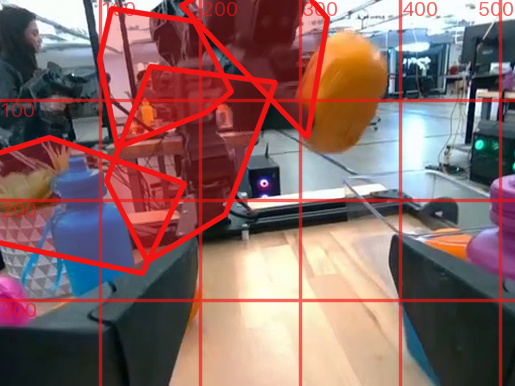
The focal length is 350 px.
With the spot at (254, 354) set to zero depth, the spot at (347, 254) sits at 7 inches.
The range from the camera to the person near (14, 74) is 67 inches.
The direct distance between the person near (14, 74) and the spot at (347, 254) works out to 75 inches.
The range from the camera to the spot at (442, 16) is 200 inches.
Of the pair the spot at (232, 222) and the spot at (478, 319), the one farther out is the spot at (232, 222).
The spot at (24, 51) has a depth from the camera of 69 inches.
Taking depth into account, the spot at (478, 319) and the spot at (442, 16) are 248 inches apart.
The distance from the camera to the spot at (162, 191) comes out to 118 inches.
